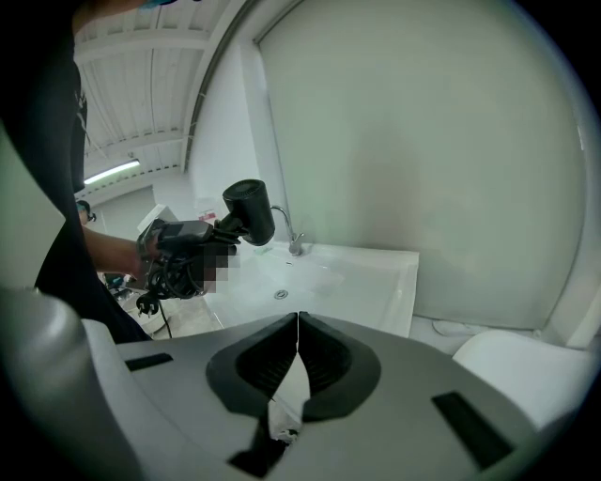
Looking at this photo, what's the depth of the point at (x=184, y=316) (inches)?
54.8 inches
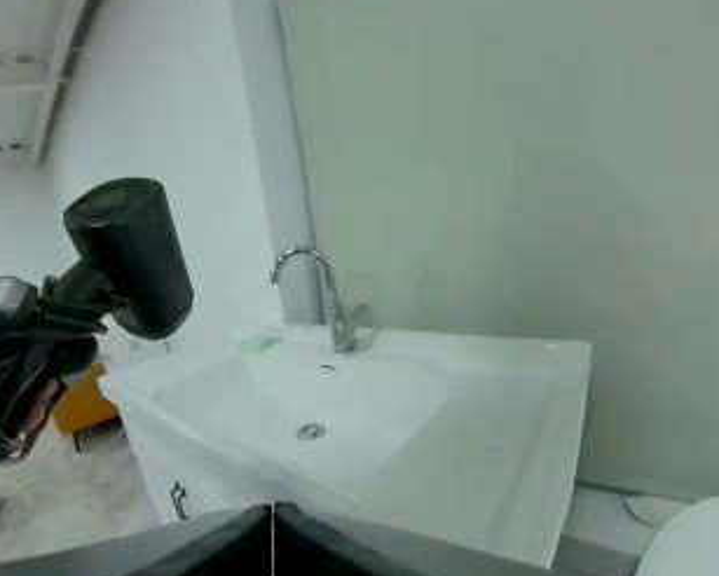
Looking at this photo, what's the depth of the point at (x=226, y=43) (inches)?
35.3 inches
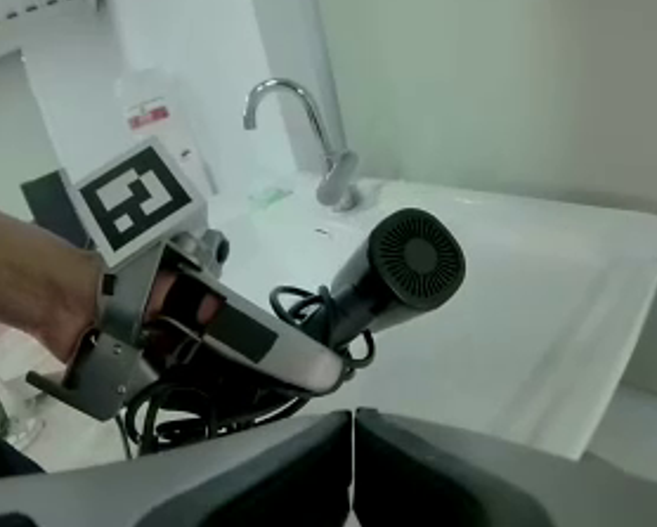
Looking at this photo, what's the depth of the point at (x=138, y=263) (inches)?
6.9 inches
